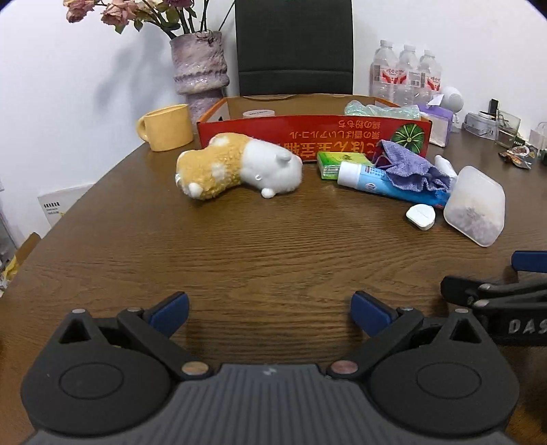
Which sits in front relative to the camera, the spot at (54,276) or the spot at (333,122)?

the spot at (54,276)

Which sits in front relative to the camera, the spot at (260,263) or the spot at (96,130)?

the spot at (260,263)

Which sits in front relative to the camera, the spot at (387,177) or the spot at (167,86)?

the spot at (387,177)

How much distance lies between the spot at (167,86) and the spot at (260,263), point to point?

approximately 64.4 cm

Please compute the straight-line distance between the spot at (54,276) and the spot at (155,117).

approximately 34.2 cm

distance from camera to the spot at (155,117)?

approximately 41.1 cm

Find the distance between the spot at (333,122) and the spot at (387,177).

approximately 10.5 cm

